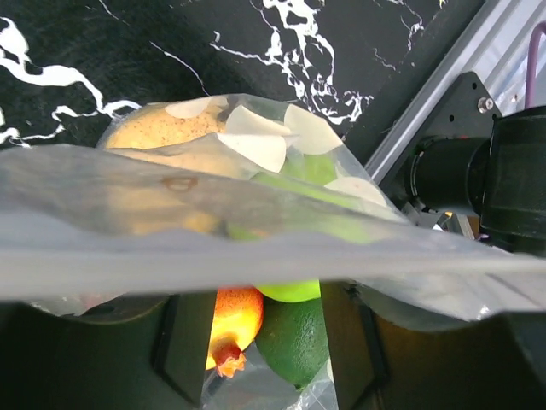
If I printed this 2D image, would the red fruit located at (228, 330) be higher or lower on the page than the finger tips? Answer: lower
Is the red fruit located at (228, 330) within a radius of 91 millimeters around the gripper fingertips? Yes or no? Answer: yes
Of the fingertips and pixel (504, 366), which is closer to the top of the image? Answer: the fingertips
